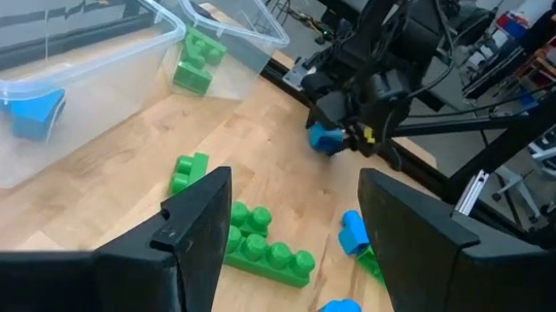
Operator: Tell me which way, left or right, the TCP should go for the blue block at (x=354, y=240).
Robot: Looks like right.
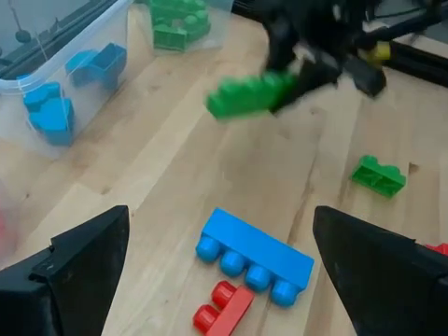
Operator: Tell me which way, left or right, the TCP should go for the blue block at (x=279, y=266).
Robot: Looks like right.
